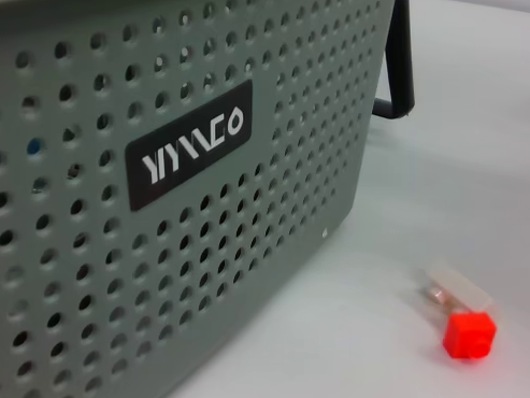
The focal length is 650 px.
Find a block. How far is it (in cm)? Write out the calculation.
Pixel: (471, 331)
Endpoints: (469, 313), (469, 358)
Apparent size = 358 - 313 = 45 px
True size ~ 1.8 cm
Distance = focal length * true size / apparent size = 650 * 1.8 / 45 = 26.0 cm
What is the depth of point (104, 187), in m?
0.172
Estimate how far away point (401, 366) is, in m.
0.263
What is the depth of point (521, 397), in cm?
24.9
